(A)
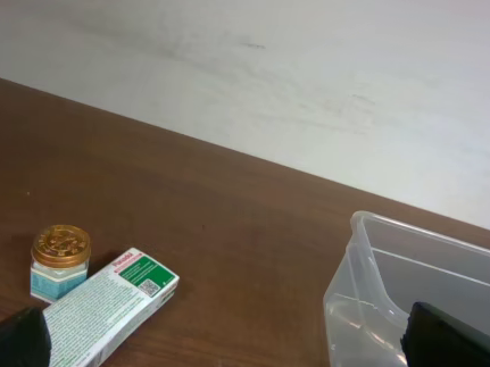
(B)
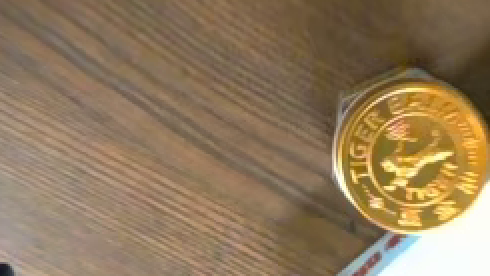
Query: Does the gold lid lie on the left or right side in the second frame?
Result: right
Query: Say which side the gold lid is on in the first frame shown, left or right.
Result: left
